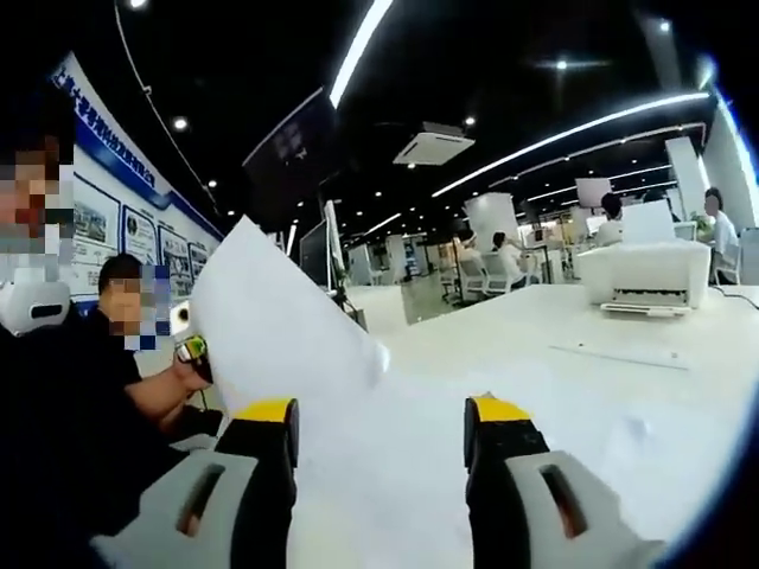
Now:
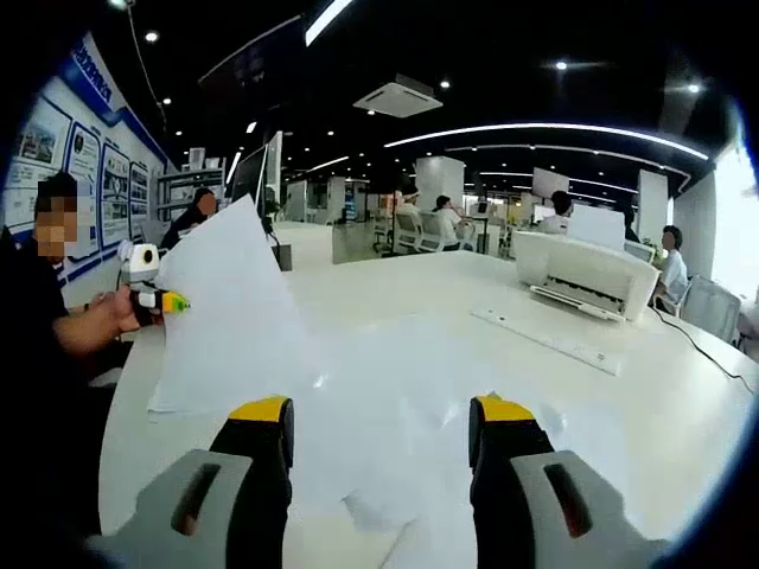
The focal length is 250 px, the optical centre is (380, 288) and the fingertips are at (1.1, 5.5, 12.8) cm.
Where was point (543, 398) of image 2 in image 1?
[628, 412]
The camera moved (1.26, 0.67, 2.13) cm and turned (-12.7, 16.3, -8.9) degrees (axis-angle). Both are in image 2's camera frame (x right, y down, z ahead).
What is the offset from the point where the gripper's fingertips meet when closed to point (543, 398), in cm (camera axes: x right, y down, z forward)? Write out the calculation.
In image 1: (628, 412)
Lens distortion: too large to triangulate
Estimated depth ≈ 20.8 cm
Right of the camera ≈ 17.6 cm
Down from the camera ≈ 12.0 cm
Offset = (right, down, depth) − fingertips = (17.6, 12.0, 20.8) − (1.1, 5.5, 12.8) = (16.5, 6.5, 8.0) cm
Between the fingers? no
